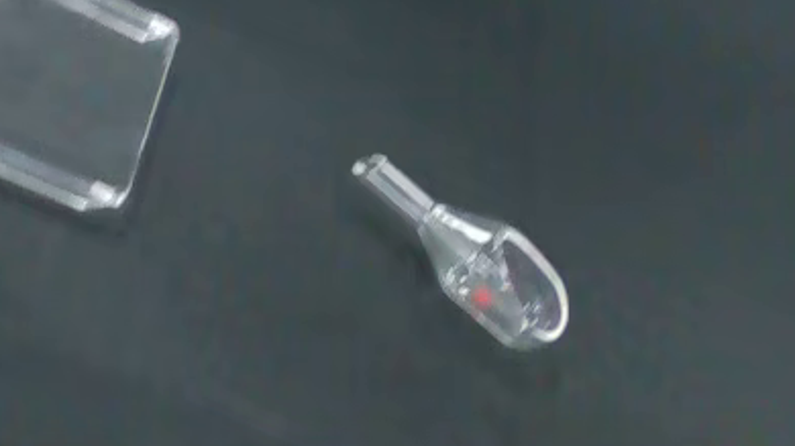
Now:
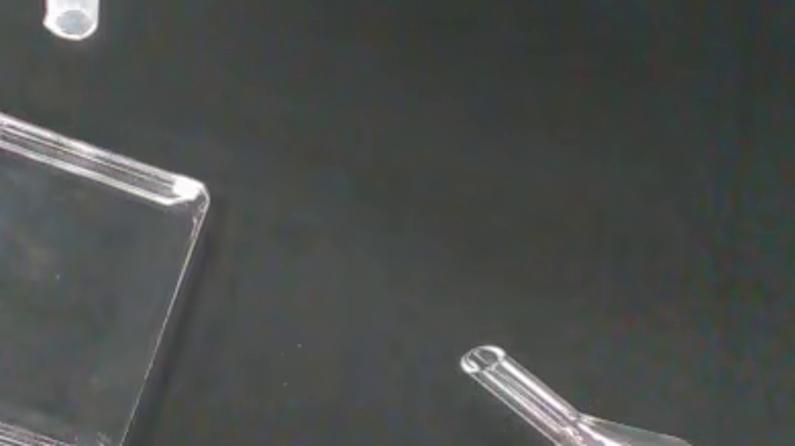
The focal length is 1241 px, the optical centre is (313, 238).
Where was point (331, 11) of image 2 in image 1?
out of view
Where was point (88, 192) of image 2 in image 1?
[87, 25]
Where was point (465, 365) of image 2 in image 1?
[355, 168]
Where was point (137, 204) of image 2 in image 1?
[121, 38]
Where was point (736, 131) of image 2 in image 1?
[532, 46]
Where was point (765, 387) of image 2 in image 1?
[549, 212]
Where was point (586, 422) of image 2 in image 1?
[437, 210]
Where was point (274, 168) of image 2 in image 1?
[218, 25]
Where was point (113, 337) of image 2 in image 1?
[113, 123]
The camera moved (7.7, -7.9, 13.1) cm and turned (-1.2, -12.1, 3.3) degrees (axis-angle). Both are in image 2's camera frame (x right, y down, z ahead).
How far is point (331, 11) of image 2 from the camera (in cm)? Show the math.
Same point in image 1: out of view, so can't triangulate
Estimated depth: about 43.1 cm
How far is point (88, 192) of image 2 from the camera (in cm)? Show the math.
Same point in image 1: (87, 25)
Lens distortion: small
Corrected for the turn = (87, 25) rotated by (1.2, 12.1, -3.3) degrees = (339, 8)
Shift in x = 339 - 88 = 251 px
Pixels from centre = 339 - 313 = 26 px
Depth = (focal length * move right - pixels from centre * move ahead) / shift = (1241 * 7.7 - 26 * 13.1) / 251 = (9555.7 - 340.6) / 251 = 9215.1 / 251 = 36.7 cm
